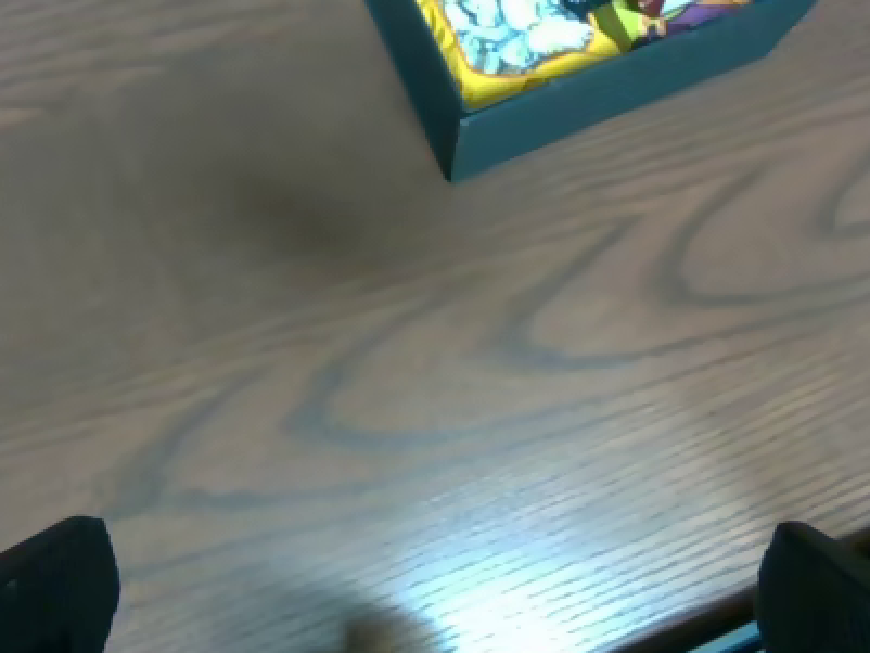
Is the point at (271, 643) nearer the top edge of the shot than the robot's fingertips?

No.

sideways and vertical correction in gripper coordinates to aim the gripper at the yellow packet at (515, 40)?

Right 44 mm / up 37 mm.

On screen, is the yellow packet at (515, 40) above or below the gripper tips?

Above.

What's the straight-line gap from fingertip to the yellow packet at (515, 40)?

~325 mm.

